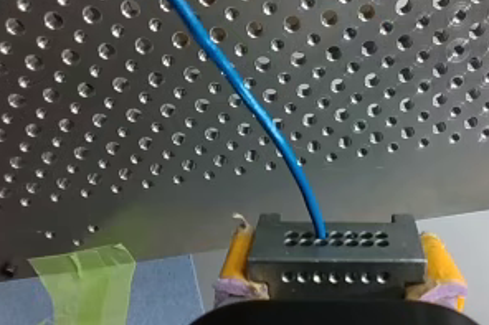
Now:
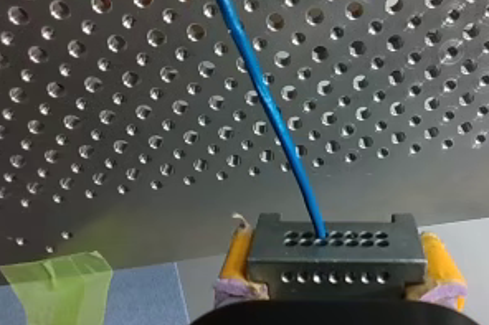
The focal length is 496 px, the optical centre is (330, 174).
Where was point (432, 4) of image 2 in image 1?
[439, 5]
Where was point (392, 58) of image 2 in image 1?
[402, 57]
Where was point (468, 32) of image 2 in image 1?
[474, 31]
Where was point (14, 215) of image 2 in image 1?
[43, 209]
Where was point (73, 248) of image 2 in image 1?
[98, 241]
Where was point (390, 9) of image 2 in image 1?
[400, 10]
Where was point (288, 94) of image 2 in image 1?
[303, 92]
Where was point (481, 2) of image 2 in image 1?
[486, 3]
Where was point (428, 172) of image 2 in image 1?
[436, 165]
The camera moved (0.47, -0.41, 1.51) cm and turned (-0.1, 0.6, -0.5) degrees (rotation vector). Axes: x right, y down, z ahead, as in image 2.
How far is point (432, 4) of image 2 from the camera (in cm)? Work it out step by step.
In image 1: (439, 5)
Lens distortion: small
Corrected for the turn = (439, 5) rotated by (0.1, -0.6, 0.5) degrees = (435, 5)
Parallax in x = 435 - 432 = 3 px, too small to triangulate
Depth by eye ~ 25.4 cm
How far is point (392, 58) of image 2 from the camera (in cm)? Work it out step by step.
In image 1: (402, 57)
Lens distortion: small
Corrected for the turn = (402, 57) rotated by (0.1, -0.6, 0.5) degrees = (398, 57)
Parallax in x = 398 - 392 = 6 px, too small to triangulate
Depth by eye ~ 26.8 cm
